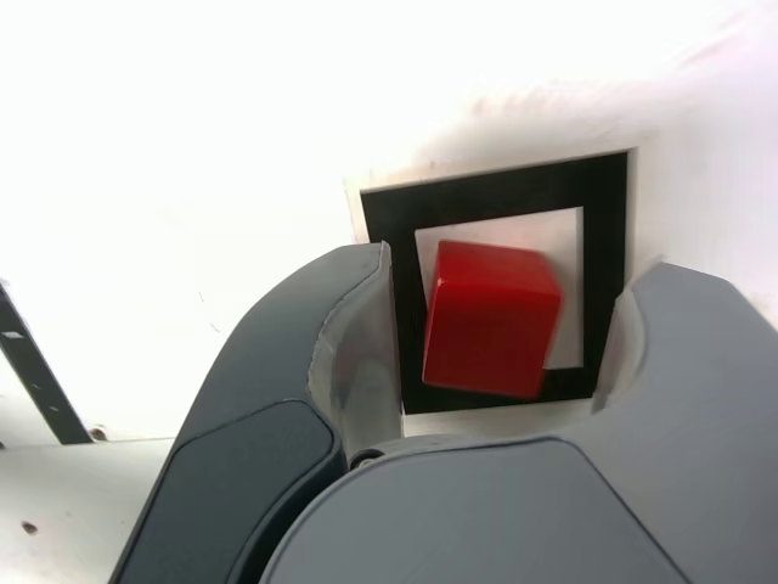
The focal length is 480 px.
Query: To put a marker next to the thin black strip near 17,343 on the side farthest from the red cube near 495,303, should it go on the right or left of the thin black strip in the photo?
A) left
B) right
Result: A) left
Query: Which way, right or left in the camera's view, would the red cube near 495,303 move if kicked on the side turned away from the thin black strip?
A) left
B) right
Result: A) left
